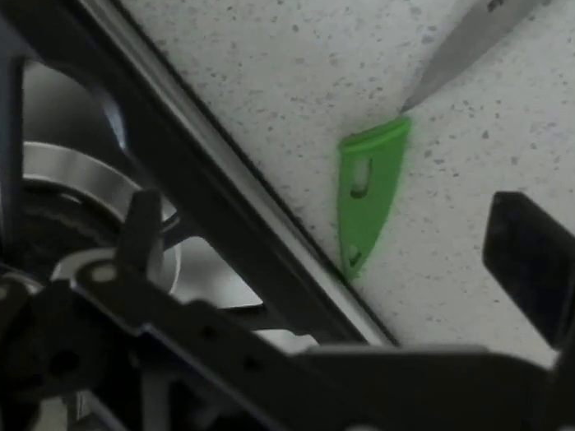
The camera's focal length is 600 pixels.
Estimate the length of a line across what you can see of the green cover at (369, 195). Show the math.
True size ≈ 2.7 cm
Edges: (339, 189), (392, 201)
Size in pixels = sqrt((392 - 339)^2 + (201 - 189)^2) = 54 px
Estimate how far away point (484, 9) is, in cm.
23.3
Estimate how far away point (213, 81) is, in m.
0.27
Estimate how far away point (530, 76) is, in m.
0.25
